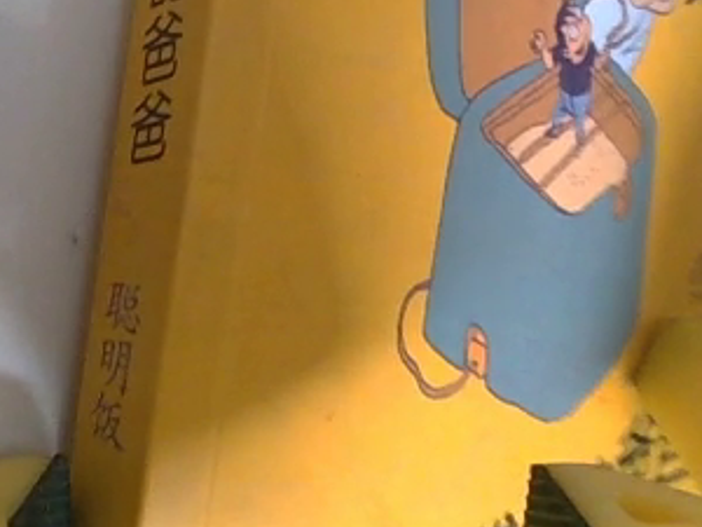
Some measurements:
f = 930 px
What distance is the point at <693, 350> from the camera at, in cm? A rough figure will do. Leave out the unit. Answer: 16
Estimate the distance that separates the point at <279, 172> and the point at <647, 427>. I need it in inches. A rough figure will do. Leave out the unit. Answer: 4
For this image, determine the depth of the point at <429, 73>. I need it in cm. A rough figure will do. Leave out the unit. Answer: 11
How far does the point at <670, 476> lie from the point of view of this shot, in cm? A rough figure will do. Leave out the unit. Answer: 18
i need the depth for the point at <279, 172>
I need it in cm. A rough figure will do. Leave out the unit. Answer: 9
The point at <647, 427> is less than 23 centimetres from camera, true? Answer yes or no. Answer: yes
